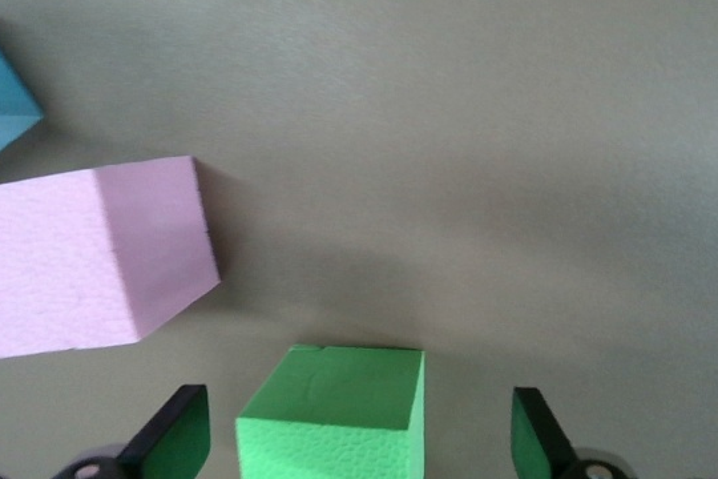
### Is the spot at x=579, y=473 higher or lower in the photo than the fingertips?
The spot at x=579, y=473 is lower in the photo.

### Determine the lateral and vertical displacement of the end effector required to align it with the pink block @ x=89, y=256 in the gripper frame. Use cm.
Move the gripper 8.9 cm to the left and 5.0 cm up.

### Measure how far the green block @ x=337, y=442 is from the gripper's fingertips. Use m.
Around 0.016 m, I'd say.

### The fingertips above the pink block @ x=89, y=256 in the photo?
No.

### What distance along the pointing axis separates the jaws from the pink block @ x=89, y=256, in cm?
Close to 0.8 cm.

